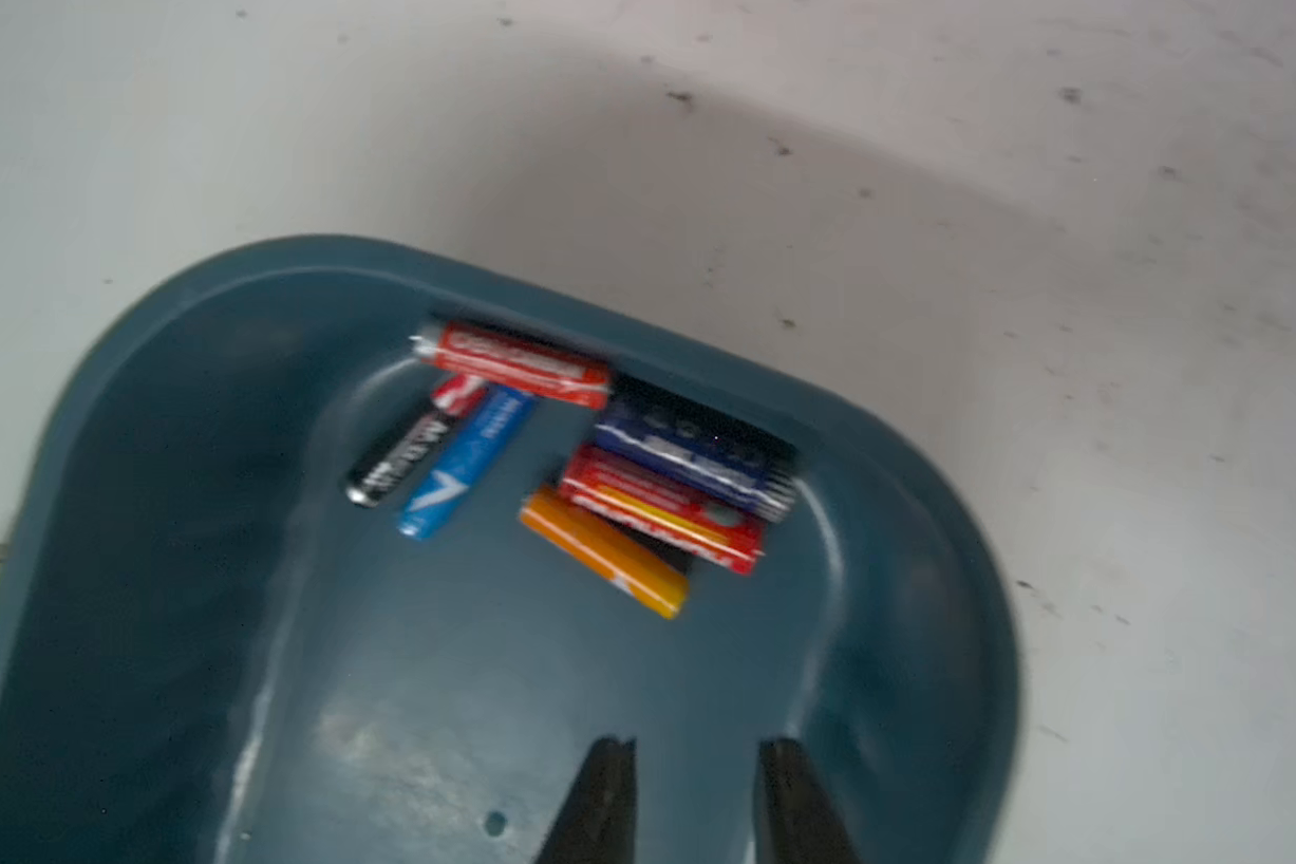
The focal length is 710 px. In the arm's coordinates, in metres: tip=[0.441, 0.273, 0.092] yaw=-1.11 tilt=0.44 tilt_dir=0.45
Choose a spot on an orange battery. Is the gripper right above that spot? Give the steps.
Orange battery: at (604, 561)
Spot straight below the gripper: (677, 596)
Offset right in the picture ≈ -0.017 m
Offset up in the picture ≈ 0.008 m
Picture right, in the arm's axes = (cos(yaw), sin(yaw)) = (cos(-1.11), sin(-1.11)) = (0.445, -0.896)
Picture up, in the arm's axes = (-sin(yaw), cos(yaw)) = (0.896, 0.445)
Move = offset right × picture right + offset up × picture up = -0.017 × (0.445, -0.896) + 0.008 × (0.896, 0.445) = (0.000, 0.019) m
New position = tip + move = (0.441, 0.273) + (0.000, 0.019) = (0.441, 0.292) m
Distance to move = √(0.000² + 0.019²) = 0.019 m
Lined up (within 0.02 m)? 0.019 < 0.02, so yes
